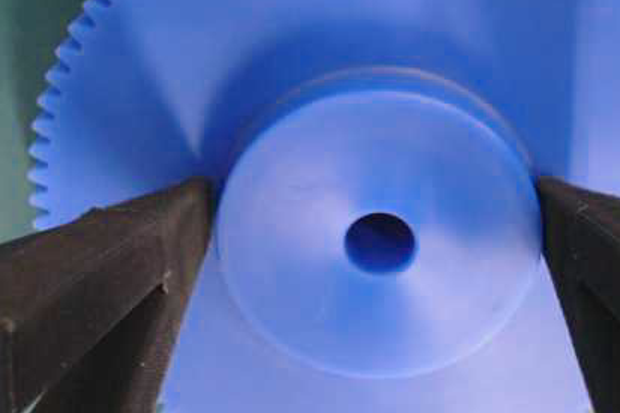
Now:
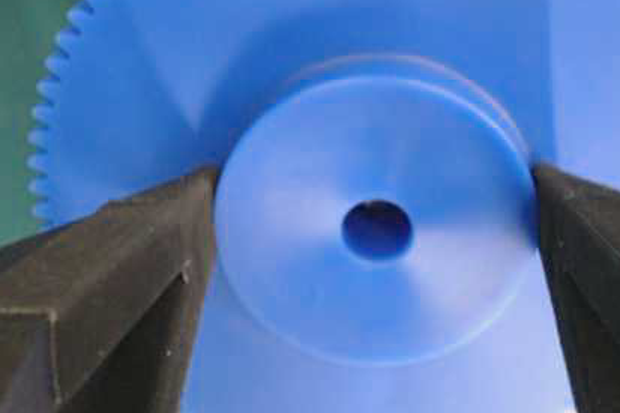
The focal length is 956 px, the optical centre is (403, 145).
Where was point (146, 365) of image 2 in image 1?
on the gripper
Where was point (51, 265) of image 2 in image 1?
on the gripper
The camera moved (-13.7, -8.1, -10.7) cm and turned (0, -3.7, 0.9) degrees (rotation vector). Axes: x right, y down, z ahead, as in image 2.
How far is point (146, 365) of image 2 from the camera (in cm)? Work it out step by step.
Same point in image 1: it moves with the camera, so can't triangulate
Depth ≈ 13.6 cm
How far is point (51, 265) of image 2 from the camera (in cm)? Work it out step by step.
Same point in image 1: it moves with the camera, so can't triangulate
Depth ≈ 11.3 cm
